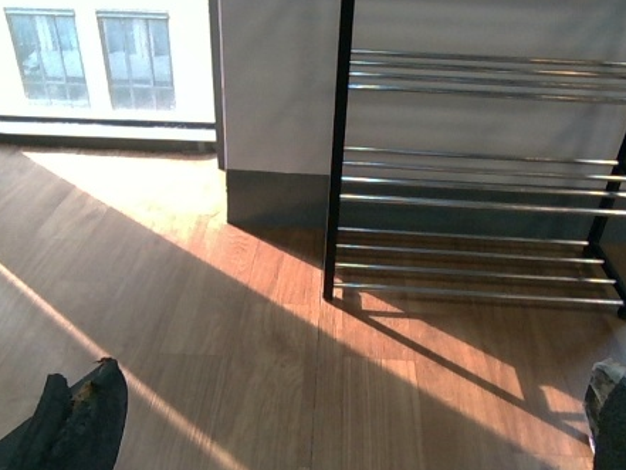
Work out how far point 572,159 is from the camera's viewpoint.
102.6 centimeters.
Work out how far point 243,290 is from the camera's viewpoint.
94.4 centimeters.
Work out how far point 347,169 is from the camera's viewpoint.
106.3 centimeters.
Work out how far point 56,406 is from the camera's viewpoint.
8.0 centimeters.
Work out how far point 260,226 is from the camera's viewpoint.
114.6 centimeters.
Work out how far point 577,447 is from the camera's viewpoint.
69.1 centimeters.
